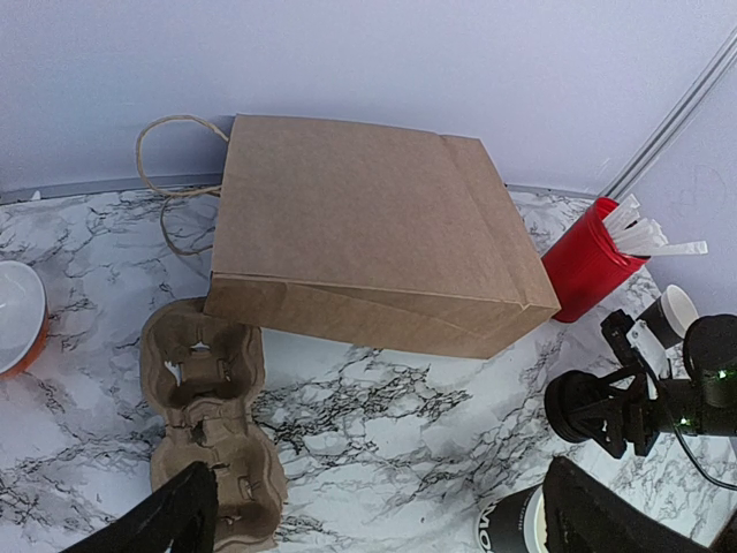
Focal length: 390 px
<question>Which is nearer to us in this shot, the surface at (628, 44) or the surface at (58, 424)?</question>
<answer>the surface at (58, 424)</answer>
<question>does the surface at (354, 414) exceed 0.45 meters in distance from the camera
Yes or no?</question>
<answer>no</answer>
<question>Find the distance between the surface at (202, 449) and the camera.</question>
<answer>0.262 meters</answer>
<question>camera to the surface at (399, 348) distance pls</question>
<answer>0.377 meters</answer>
